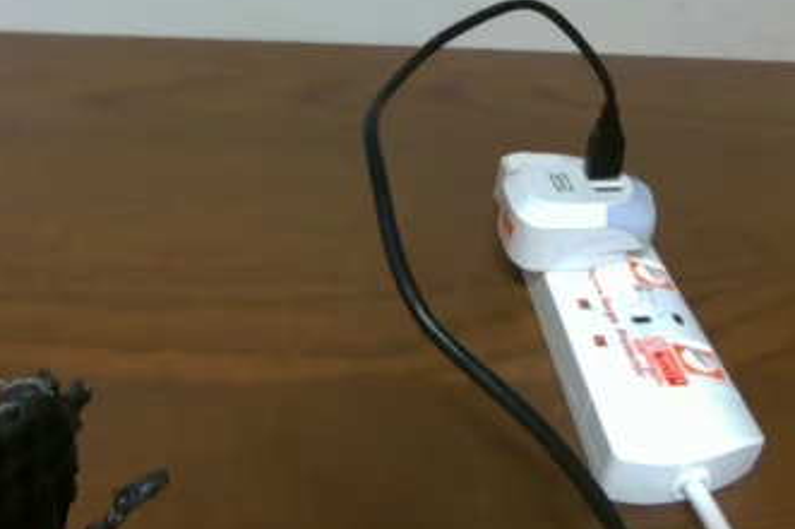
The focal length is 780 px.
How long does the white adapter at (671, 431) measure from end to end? 15.6 centimetres
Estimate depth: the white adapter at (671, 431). 28.3 centimetres
